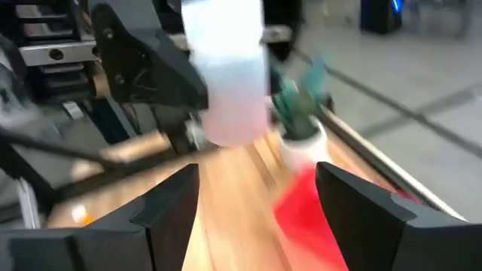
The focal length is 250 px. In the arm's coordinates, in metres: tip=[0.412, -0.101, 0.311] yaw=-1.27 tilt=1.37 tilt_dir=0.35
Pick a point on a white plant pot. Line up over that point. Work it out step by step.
White plant pot: pixel (303, 153)
Spot straight below the gripper: below the picture
Error right in the picture ≈ 0.061 m
Error up in the picture ≈ 0.311 m
Picture right, in the arm's axes = (cos(yaw), sin(yaw)) = (cos(-1.27), sin(-1.27)) = (0.296, -0.955)
Picture up, in the arm's axes = (-sin(yaw), cos(yaw)) = (0.955, 0.296)
Move = error right × picture right + error up × picture up = 0.061 × (0.296, -0.955) + 0.311 × (0.955, 0.296) = (0.315, 0.034) m
Goal = tip + move = (0.412, -0.101) + (0.315, 0.034) = (0.727, -0.067) m
Distance to move = √(0.315² + 0.034²) = 0.317 m
Lined up already (within 0.02 m)? 0.317 ≥ 0.02, so no
